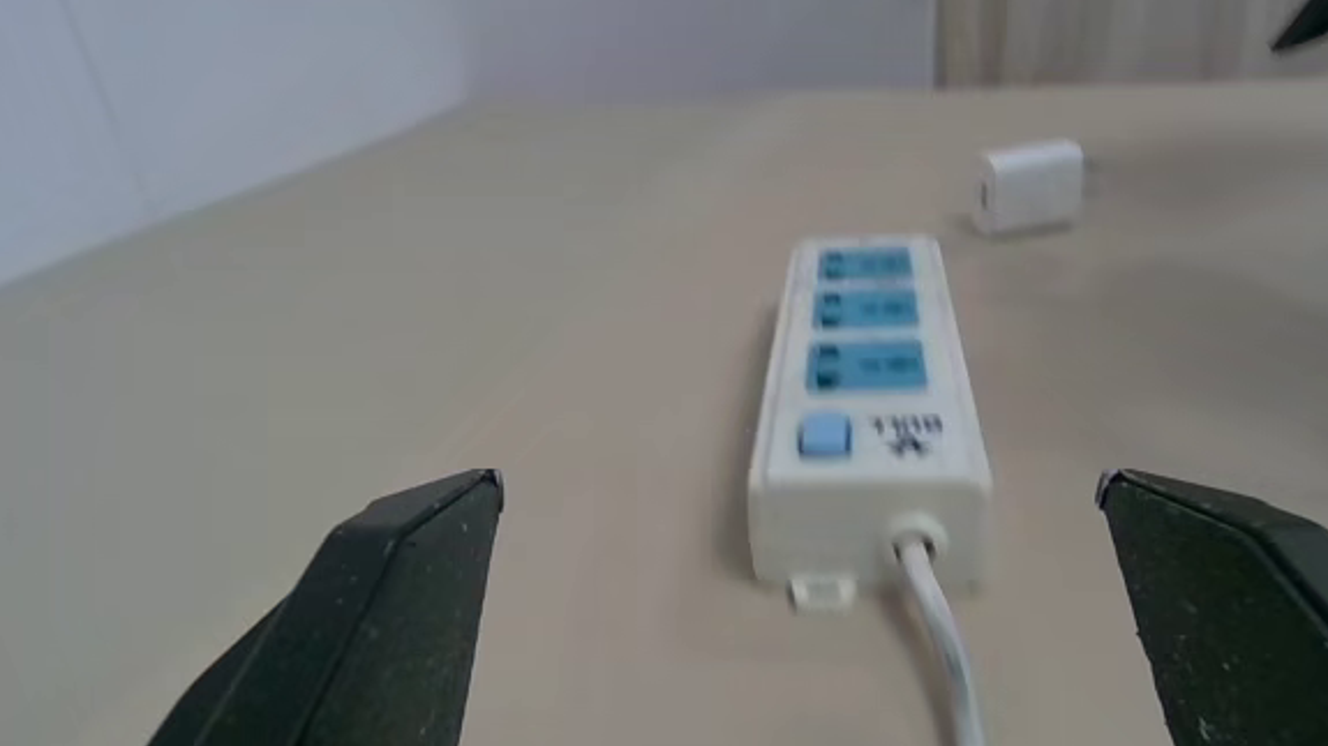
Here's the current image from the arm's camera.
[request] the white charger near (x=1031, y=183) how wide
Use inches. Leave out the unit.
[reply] 1.9
